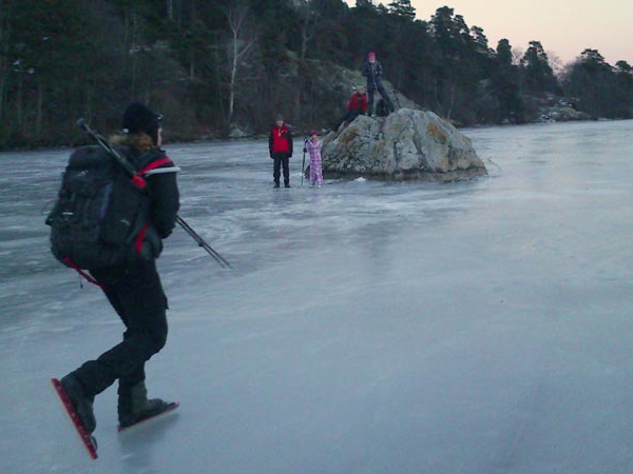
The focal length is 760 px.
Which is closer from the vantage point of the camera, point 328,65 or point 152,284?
point 152,284

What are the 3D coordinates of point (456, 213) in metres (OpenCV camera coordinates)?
(2.02, -0.34, 11.00)

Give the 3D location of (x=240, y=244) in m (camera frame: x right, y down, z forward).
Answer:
(-0.89, 0.09, 8.84)

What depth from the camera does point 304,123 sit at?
6576 cm

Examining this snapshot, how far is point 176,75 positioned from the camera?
57.6 metres

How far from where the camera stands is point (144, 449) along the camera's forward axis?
348cm

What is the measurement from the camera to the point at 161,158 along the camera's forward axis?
3311 mm

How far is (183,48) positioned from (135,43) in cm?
538

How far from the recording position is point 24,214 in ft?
39.8

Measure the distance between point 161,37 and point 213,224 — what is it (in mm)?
55698

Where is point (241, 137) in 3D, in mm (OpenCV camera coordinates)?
(-5628, -7444, 56870)

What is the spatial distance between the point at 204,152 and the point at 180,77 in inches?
1067

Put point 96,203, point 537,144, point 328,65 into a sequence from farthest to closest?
point 328,65
point 537,144
point 96,203

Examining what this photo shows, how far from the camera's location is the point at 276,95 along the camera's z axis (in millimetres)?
63628

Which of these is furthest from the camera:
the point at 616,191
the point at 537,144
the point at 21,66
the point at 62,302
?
the point at 21,66

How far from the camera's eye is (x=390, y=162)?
54.8ft

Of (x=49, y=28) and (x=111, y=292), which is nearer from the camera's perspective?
(x=111, y=292)

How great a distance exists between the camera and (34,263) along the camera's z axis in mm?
8037

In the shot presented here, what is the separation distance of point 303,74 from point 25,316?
6463cm

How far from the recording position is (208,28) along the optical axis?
6710 centimetres

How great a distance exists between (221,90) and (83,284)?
54.0 metres

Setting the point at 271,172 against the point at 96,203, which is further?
the point at 271,172

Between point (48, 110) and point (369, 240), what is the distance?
43.7 metres
